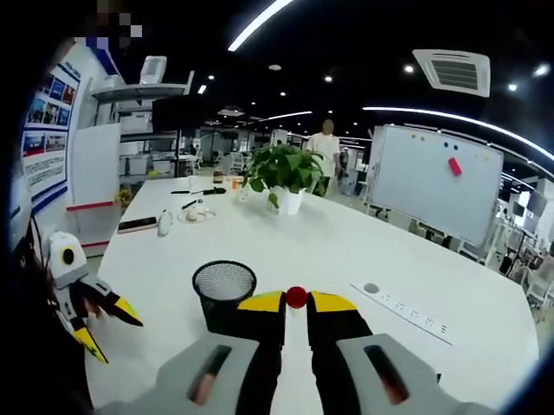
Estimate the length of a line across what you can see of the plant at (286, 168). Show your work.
Real span ≈ 31.5 cm
Edge pixels: (249, 168), (321, 169)
Apparent span = sqrt((321 - 249)^2 + (169 - 168)^2) = 72 px
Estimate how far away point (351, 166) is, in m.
5.23
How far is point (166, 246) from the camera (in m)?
0.42
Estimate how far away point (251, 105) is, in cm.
475.2
